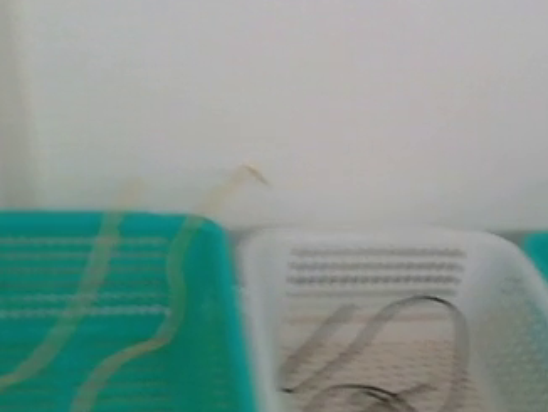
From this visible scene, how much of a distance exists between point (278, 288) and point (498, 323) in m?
0.203

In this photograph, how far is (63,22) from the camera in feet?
1.788

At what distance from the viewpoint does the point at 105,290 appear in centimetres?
57.9

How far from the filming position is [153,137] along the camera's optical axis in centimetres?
61.4

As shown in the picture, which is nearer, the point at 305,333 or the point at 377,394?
the point at 377,394

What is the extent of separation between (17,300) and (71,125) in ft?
0.522

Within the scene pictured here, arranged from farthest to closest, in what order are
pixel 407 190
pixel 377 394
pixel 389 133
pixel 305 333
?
pixel 407 190
pixel 389 133
pixel 305 333
pixel 377 394

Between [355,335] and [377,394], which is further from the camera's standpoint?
[355,335]

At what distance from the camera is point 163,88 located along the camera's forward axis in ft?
1.921

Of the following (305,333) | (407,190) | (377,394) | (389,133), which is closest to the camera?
(377,394)

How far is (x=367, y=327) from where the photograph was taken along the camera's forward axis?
60.8 centimetres

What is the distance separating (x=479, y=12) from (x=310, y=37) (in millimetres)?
153

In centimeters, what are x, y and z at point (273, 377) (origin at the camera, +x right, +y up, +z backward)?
(0.0, -11.3, -43.0)

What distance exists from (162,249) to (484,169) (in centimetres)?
34.6

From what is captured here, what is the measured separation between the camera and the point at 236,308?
47.9 centimetres

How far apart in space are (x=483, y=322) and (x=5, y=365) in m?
0.416

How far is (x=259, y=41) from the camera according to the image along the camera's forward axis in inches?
22.34

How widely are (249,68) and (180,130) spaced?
3.45 inches

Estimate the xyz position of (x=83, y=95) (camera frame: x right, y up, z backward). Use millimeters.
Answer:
(-164, 96, -584)

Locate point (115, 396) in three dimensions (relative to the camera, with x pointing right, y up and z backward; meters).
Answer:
(-0.124, -0.150, -0.521)

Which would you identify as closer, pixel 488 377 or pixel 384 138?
pixel 488 377

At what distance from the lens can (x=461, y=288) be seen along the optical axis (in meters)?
0.616

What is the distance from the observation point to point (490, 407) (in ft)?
1.808
